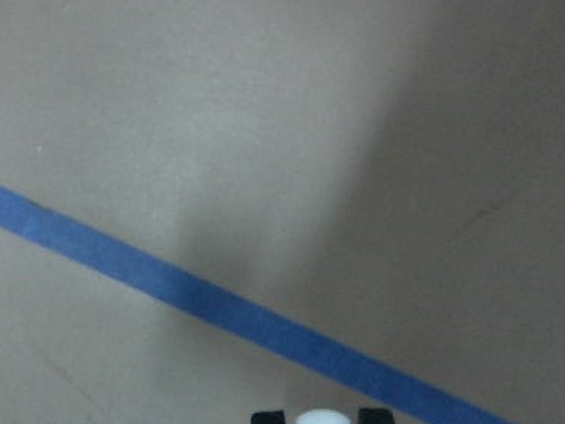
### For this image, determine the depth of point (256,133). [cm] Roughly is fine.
17 cm

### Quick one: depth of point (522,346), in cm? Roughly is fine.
18 cm

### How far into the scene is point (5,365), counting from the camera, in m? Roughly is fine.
0.19 m

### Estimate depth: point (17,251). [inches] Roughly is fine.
7 in

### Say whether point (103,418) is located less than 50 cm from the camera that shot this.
yes

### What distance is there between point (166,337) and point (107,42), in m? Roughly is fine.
0.08 m

